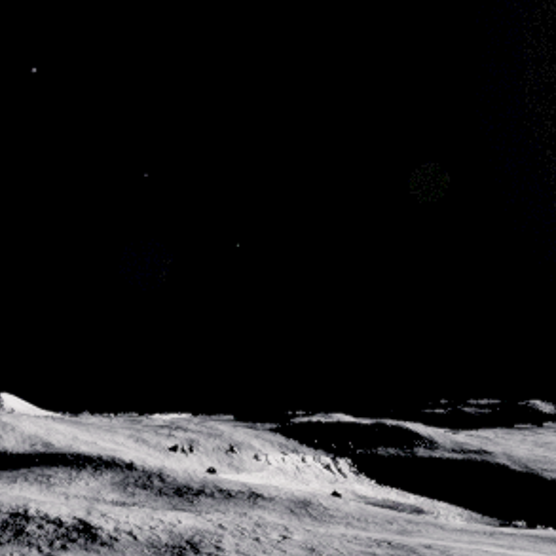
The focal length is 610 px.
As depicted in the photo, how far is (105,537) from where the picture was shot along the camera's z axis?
162ft

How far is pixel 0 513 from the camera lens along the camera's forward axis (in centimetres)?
5428

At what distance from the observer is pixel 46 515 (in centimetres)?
5483

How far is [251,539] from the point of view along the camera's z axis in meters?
51.8

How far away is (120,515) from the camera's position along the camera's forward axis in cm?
5758

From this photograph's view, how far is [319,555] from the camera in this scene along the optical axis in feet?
158

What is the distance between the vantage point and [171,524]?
180 feet
